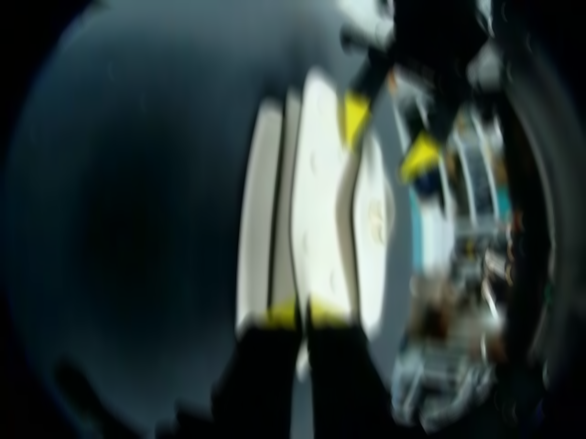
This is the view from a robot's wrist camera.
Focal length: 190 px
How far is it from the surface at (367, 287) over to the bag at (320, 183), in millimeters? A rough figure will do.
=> Estimated: 88 millimetres.
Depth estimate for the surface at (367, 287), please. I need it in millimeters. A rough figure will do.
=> The surface at (367, 287) sits about 142 millimetres away.
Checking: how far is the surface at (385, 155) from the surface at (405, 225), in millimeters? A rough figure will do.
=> About 156 millimetres apart.
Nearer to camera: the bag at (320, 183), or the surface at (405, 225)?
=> It looks like the bag at (320, 183) is nearer.
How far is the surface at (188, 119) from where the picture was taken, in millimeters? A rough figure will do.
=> Looks like 106 millimetres.
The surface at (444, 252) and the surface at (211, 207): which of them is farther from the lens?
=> The surface at (444, 252) is further away.
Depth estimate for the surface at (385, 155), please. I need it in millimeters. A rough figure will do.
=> 332 millimetres or so.
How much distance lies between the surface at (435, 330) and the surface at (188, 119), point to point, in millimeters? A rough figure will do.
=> Roughly 5021 millimetres.
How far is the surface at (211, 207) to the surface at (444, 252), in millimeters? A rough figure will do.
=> Around 1729 millimetres.
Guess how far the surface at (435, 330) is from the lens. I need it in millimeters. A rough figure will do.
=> Close to 3216 millimetres.
